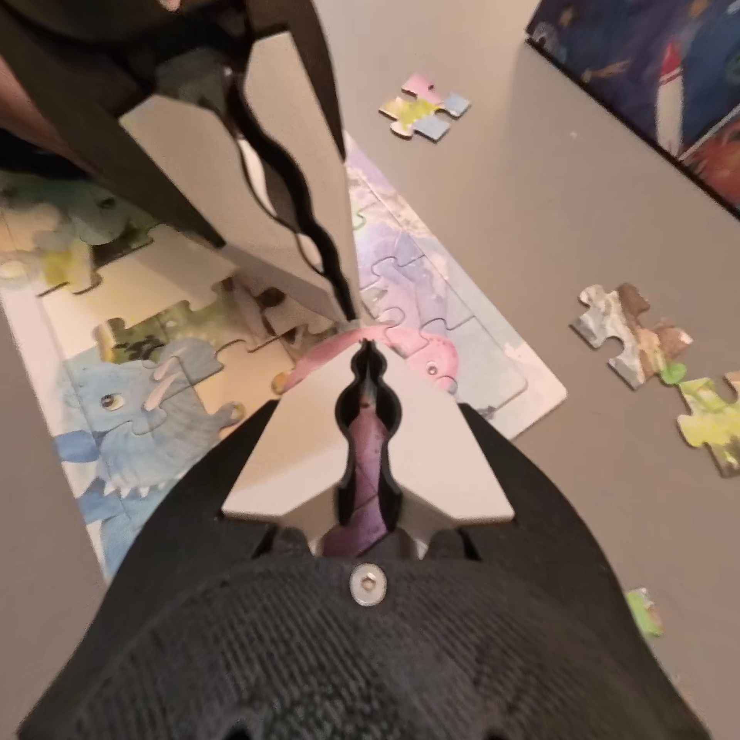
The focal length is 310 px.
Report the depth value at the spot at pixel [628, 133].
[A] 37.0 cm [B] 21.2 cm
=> B
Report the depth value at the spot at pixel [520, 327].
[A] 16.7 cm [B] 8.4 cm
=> A
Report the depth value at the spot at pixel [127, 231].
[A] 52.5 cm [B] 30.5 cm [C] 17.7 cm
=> C
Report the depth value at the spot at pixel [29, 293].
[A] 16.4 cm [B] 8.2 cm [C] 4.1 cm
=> A
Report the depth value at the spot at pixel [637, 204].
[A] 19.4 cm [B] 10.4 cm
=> A
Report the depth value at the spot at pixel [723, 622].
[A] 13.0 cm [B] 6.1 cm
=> A
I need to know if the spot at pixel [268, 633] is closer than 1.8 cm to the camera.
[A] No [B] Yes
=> A
